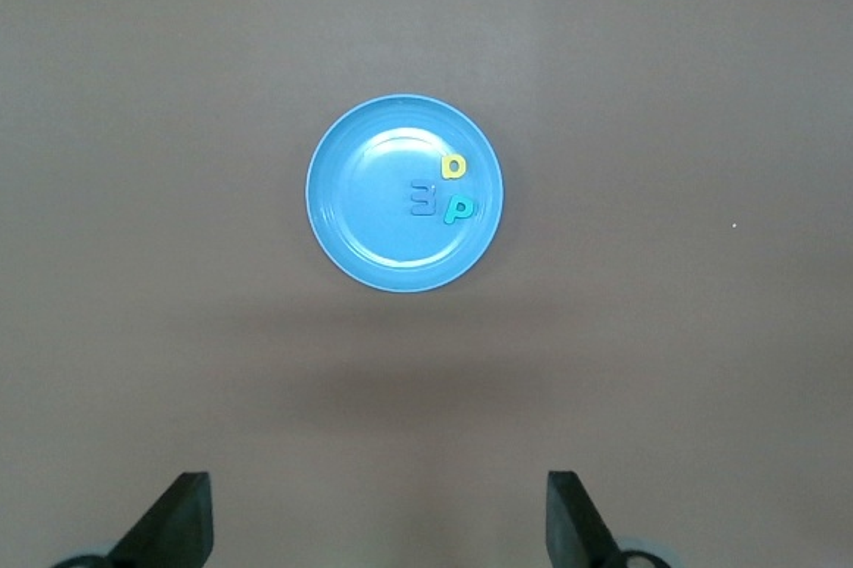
The forward distance from the fingertips along the gripper's pointing direction to the blue plate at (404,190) is 43.1 cm.
The end-effector-frame vertical offset from the gripper line to the blue plate comes out to 10.6 cm up.
